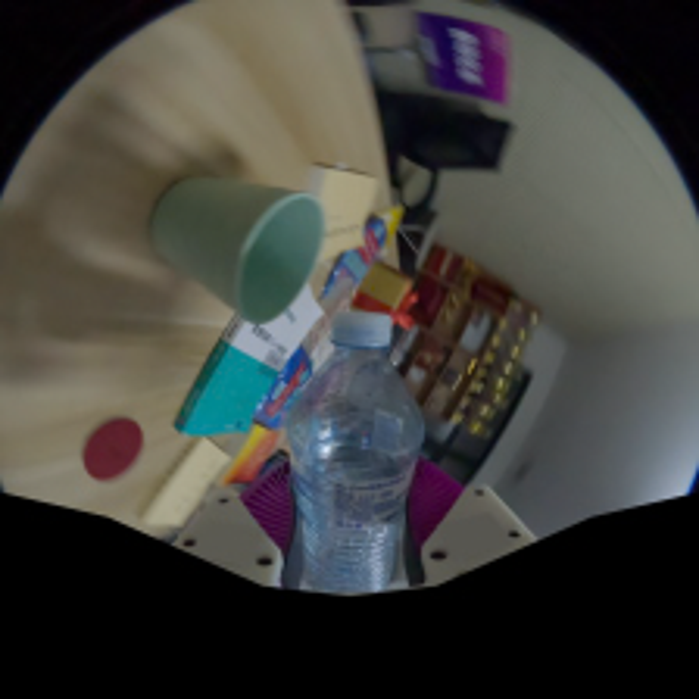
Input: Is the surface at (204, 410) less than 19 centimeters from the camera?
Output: No
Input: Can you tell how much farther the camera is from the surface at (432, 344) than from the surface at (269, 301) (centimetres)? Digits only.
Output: 286
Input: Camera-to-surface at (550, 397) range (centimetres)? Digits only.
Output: 284
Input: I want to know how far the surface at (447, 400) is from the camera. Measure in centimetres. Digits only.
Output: 303
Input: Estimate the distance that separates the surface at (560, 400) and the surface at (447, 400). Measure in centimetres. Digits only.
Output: 153
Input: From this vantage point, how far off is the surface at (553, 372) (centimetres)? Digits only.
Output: 294
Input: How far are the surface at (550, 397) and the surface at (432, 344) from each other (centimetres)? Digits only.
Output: 186
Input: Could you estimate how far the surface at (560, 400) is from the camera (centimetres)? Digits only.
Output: 258
